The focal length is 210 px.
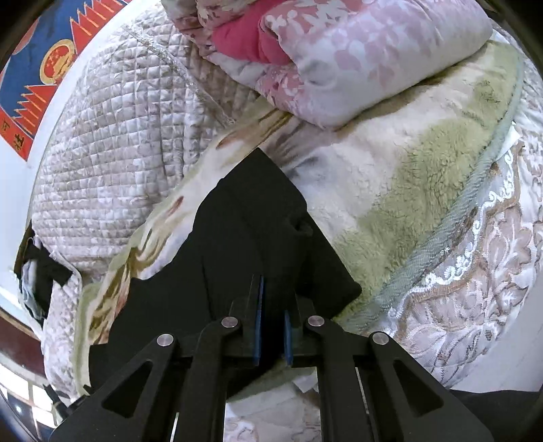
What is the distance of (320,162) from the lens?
18.8 cm

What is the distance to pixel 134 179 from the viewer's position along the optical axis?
0.461 metres

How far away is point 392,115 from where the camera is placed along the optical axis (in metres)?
0.151

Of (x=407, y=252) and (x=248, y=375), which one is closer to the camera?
(x=407, y=252)

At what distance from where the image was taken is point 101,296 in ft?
1.397

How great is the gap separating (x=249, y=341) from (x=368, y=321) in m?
0.079

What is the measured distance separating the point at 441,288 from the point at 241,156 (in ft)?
1.005

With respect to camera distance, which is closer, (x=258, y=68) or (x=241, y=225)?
(x=241, y=225)

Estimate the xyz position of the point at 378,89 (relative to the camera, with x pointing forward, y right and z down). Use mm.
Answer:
(143, 101, -128)

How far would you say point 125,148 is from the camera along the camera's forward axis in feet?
1.364

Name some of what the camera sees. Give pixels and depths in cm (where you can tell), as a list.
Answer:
- dark garment (44, 272)
- pants (244, 221): 17.4 cm

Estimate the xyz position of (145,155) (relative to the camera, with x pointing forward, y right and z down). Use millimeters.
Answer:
(433, -312, -181)

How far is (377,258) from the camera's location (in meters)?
0.118

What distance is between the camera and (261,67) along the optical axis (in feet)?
1.044

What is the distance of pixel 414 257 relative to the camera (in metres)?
0.103

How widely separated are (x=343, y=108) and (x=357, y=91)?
0.083 feet

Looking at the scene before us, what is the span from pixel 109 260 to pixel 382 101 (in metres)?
0.809

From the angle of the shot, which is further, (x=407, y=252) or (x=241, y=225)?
(x=241, y=225)
